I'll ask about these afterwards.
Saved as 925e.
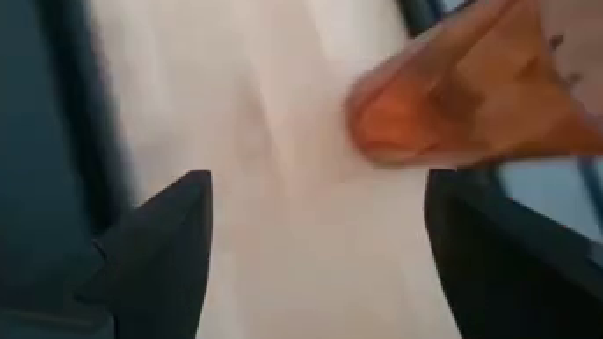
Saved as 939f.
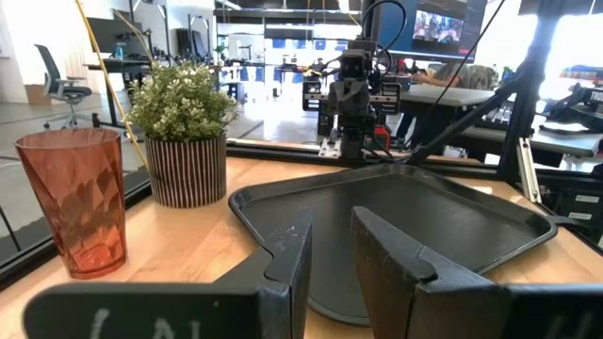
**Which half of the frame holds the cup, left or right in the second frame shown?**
Left.

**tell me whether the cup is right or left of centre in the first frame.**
Right.

